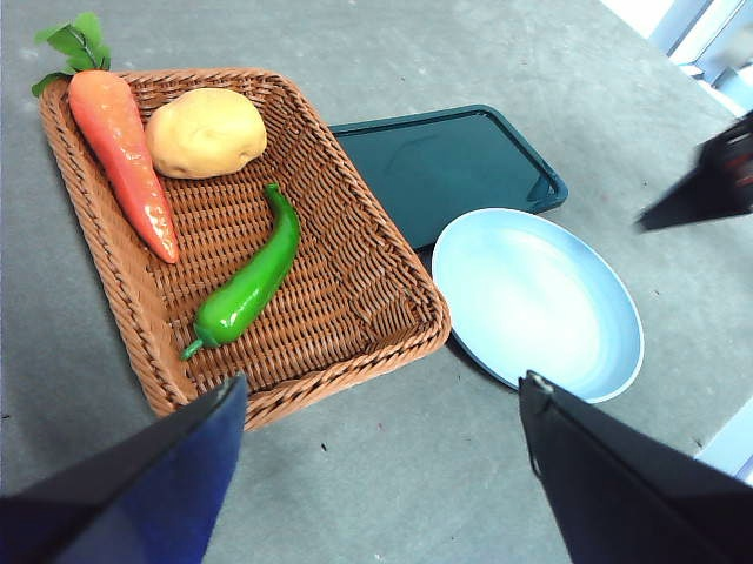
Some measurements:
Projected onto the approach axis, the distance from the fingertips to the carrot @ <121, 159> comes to 25.4 cm.
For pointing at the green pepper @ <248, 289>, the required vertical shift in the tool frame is down.
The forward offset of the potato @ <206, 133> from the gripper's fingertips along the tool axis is 29.1 cm.
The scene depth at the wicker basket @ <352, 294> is 41.2 cm.
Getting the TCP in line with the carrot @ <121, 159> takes 17.8 cm left and 2.3 cm up.
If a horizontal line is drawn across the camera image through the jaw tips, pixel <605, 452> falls below it.
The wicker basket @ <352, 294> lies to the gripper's left.
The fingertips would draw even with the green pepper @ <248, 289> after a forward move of 21.4 cm.
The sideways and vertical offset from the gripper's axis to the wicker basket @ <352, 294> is 2.6 cm left and 8.1 cm down.
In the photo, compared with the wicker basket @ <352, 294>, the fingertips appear lower.
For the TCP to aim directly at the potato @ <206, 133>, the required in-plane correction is 13.1 cm left and 3.7 cm up.
